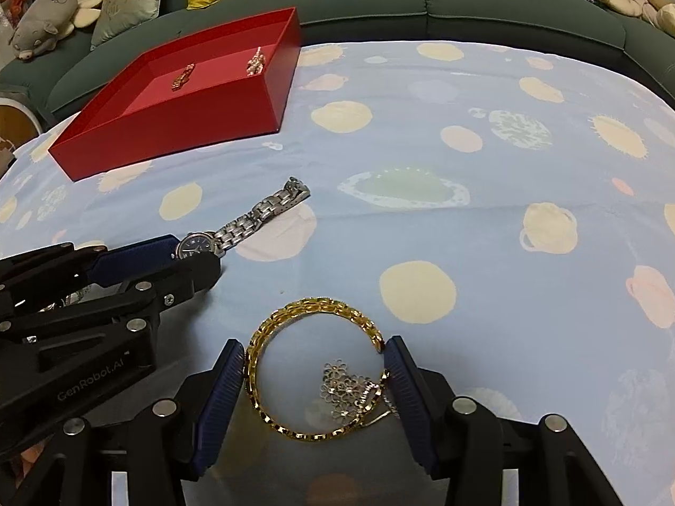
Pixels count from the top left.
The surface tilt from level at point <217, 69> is 1°.
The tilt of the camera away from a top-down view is 35°.
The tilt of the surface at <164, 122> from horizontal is 89°.
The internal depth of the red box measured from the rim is 1.9 inches.
